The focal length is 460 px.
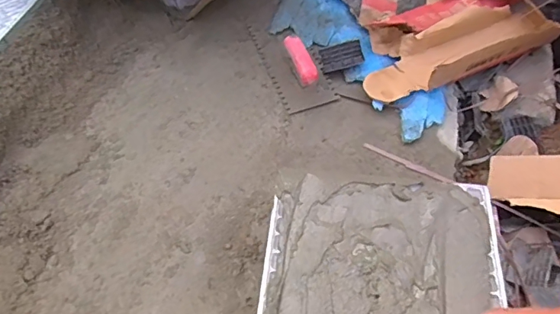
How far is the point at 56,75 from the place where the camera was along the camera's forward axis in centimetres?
93.4

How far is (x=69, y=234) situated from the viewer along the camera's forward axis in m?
0.771

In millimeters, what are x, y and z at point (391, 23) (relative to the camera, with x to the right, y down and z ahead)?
(218, -261, 906)

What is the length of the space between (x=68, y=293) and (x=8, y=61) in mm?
472

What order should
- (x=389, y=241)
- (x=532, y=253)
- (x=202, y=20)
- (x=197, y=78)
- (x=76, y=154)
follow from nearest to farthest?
(x=389, y=241), (x=532, y=253), (x=76, y=154), (x=197, y=78), (x=202, y=20)

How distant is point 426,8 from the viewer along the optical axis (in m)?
0.986

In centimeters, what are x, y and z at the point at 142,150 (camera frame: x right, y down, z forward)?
(-25.3, -1.2, 85.3)

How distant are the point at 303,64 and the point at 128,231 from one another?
42.2 centimetres

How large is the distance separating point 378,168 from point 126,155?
45.5 cm

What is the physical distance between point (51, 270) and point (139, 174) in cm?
20.6

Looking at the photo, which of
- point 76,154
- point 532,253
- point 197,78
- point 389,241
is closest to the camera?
point 389,241

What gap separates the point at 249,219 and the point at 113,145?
30.3 centimetres

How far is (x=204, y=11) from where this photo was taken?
1.059 m

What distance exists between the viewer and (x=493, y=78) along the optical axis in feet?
2.979

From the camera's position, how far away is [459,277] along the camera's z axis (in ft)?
1.886

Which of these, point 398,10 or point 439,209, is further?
point 398,10

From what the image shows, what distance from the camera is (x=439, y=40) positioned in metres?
0.921

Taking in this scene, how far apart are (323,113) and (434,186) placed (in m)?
0.299

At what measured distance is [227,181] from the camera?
80.9 centimetres

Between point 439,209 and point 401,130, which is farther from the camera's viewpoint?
point 401,130

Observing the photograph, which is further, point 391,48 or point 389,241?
point 391,48

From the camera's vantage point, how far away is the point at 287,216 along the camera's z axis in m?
0.627

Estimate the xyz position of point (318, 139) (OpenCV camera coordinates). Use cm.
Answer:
(7.1, -3.3, 85.5)
